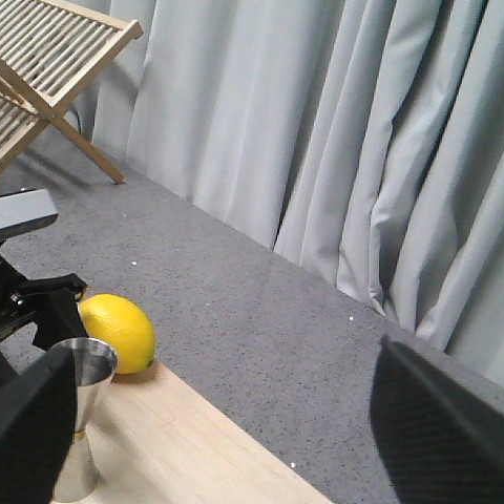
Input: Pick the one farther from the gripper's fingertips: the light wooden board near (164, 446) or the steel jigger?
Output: light wooden board
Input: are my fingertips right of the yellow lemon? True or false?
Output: true
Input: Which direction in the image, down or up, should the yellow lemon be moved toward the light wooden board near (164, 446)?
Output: down
